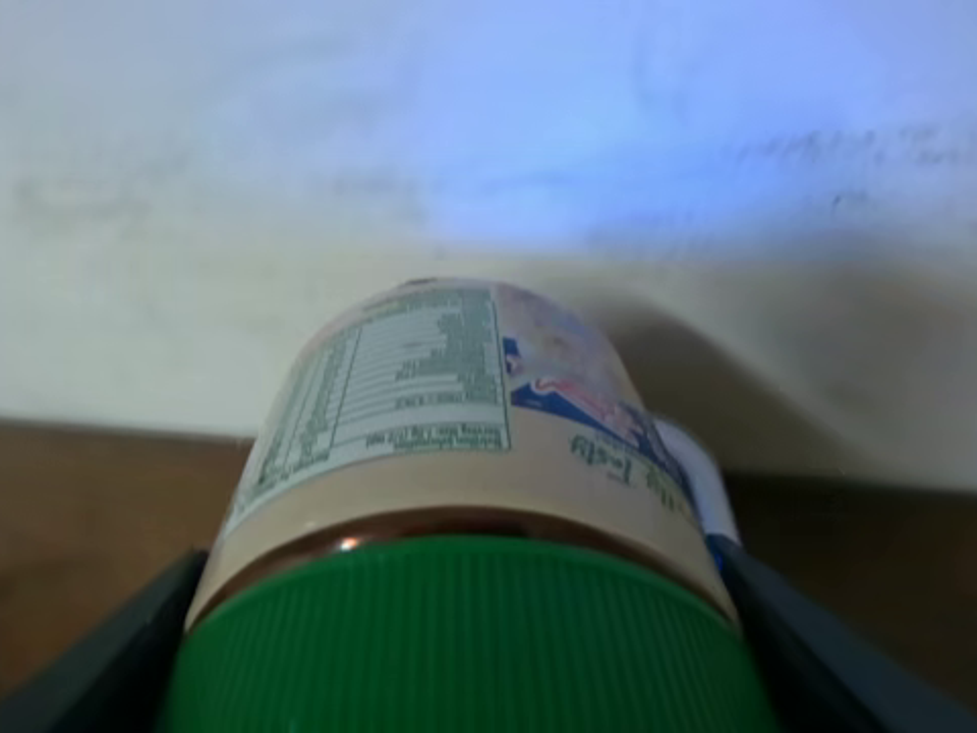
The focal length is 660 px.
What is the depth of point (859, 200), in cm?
16.0
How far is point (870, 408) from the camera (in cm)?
21.3
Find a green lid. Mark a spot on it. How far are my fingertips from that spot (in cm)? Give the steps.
Where the fingertips would meet: at (446, 606), depth ~ 9.5 cm
Green lid: at (479, 634), depth ~ 5.6 cm
Ahead = object depth - fingertip depth = 5.6 - 9.5 = -3.9 cm
Right of the fingertips ~ 0.3 cm
Down from the fingertips ~ -1.2 cm
Total distance = sqrt(ahead**2 + right**2 + down**2) = sqrt((-3.9)**2 + 0.3**2 + (-1.2)**2) = 4.1 cm
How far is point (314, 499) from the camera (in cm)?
7.0
